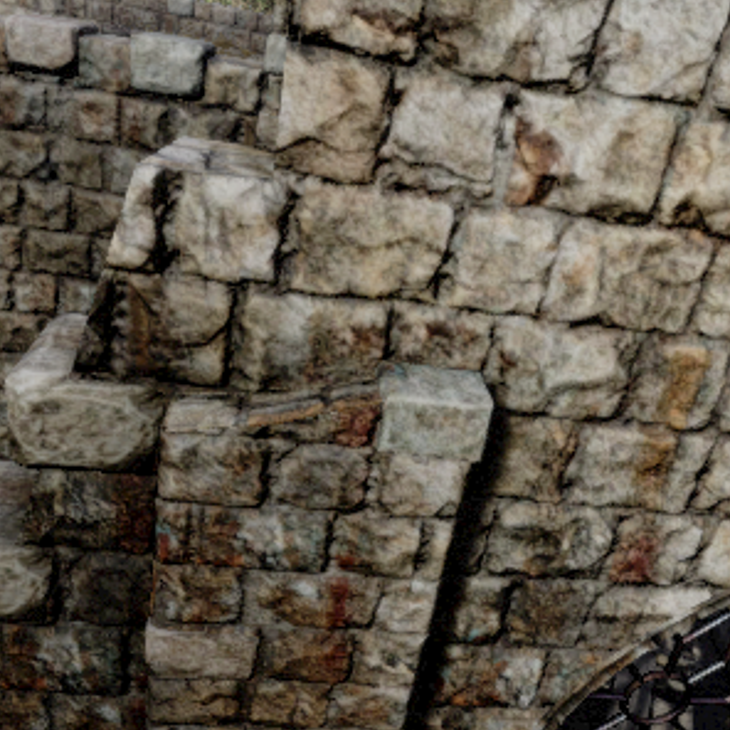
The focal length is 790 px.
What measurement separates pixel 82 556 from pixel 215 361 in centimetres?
124

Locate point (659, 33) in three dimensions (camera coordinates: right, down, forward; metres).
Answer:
(1.10, -1.23, 2.96)

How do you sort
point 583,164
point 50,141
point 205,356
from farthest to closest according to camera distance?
point 50,141, point 205,356, point 583,164

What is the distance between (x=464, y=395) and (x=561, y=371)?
1.96 ft

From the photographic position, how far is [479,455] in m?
3.31

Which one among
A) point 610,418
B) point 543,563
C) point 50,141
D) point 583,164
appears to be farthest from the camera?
point 50,141

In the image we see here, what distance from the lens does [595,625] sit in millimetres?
4260

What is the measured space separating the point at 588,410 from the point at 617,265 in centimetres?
71

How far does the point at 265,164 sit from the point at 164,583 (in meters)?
1.89

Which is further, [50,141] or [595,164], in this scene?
[50,141]

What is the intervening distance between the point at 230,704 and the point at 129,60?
6.02 metres

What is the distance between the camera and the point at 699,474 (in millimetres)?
3866

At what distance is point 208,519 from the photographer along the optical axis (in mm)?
3359

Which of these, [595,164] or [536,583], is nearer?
[595,164]

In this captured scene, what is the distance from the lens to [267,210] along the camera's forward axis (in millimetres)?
3144

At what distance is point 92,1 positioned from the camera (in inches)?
792

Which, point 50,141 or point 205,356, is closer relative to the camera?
point 205,356

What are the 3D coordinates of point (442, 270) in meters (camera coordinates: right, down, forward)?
(0.33, -0.39, 3.30)

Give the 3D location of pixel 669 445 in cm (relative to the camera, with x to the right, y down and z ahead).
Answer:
(148, 39, 377)

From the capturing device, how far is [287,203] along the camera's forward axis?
3.14 meters

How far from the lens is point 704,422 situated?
3731mm

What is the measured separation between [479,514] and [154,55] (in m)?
5.67

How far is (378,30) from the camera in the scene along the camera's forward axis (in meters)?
2.89
